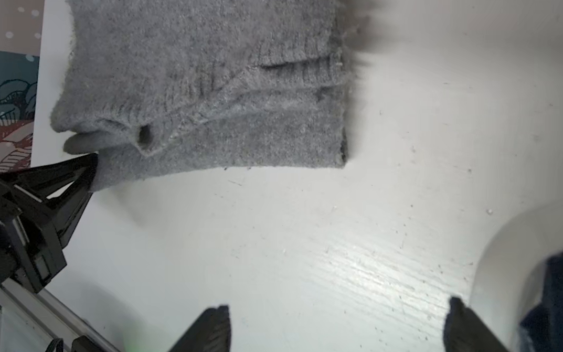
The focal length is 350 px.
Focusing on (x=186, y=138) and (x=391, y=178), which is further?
(x=186, y=138)

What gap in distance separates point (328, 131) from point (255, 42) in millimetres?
73

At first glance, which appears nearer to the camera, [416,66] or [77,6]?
[416,66]

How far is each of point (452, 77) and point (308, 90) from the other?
9.1 centimetres

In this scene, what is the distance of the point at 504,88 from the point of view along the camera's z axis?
185mm

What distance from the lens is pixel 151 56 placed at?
0.284 metres

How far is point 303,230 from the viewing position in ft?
0.910

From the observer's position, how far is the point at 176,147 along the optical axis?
278mm

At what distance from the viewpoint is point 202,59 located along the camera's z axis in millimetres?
252

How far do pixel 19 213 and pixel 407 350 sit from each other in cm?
28.3

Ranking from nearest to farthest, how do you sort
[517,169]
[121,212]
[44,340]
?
[517,169]
[121,212]
[44,340]

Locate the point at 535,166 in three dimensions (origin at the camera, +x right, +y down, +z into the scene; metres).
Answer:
(0.144, -0.005, 0.182)

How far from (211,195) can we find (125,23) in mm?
155

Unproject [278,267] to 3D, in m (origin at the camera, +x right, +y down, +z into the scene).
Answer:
(0.000, 0.066, 0.296)

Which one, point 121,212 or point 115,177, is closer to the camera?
point 115,177

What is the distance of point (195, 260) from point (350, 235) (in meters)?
0.161

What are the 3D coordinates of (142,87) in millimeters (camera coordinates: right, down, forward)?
(-104, -65, 281)

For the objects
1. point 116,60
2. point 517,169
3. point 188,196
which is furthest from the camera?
point 188,196

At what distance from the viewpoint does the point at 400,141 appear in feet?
0.735

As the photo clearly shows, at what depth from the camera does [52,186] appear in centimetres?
32.7

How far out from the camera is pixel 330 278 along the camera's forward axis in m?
0.269

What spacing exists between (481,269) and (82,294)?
0.466 m

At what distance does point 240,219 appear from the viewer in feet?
1.026
